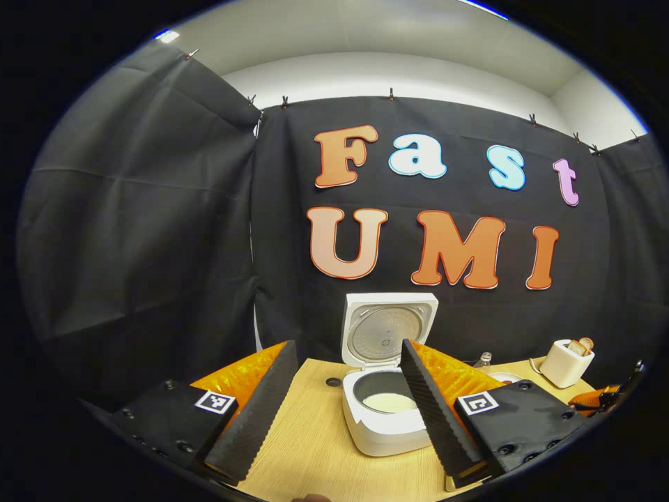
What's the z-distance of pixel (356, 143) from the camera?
0.863m

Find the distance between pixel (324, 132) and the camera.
0.901m

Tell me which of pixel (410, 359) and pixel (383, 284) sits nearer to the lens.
pixel (410, 359)

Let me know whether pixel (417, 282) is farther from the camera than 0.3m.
yes

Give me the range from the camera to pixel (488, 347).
0.707m

